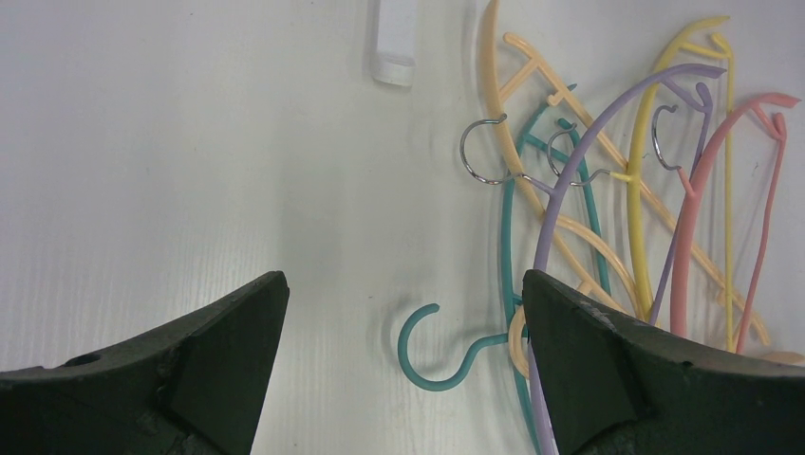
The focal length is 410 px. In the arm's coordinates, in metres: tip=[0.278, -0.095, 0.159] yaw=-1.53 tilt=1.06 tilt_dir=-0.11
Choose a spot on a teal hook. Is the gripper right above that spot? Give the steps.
Teal hook: at (434, 386)
Where the gripper would land: (351, 286)
Error right in the picture: about 0.055 m
Error up in the picture: about -0.067 m
Picture right, in the arm's axes = (cos(yaw), sin(yaw)) = (cos(-1.53), sin(-1.53)) = (0.041, -0.999)
Picture up, in the arm's axes = (-sin(yaw), cos(yaw)) = (0.999, 0.041)
Move = error right * picture right + error up * picture up = 0.055 * (0.041, -0.999) + (-0.067) * (0.999, 0.041) = (-0.065, -0.058) m
Goal = tip + move = (0.278, -0.095) + (-0.065, -0.058) = (0.213, -0.153) m
Length of the move = sqrt((-0.065)^2 + (-0.058)^2) = 0.087 m
Lined up (within 0.02 m)? 0.087 >= 0.02, so no
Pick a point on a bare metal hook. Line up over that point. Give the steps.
Bare metal hook: at (664, 108)
Where the gripper would land: (351, 286)
Error right in the picture: about 0.287 m
Error up in the picture: about 0.163 m
Picture right, in the arm's axes = (cos(yaw), sin(yaw)) = (cos(-1.53), sin(-1.53)) = (0.041, -0.999)
Picture up, in the arm's axes = (-sin(yaw), cos(yaw)) = (0.999, 0.041)
Move = error right * picture right + error up * picture up = 0.287 * (0.041, -0.999) + 0.163 * (0.999, 0.041) = (0.175, -0.280) m
Goal = tip + move = (0.278, -0.095) + (0.175, -0.280) = (0.453, -0.375) m
Length of the move = sqrt(0.175^2 + (-0.280)^2) = 0.330 m
Already lined up (within 0.02 m)? 0.330 >= 0.02, so no
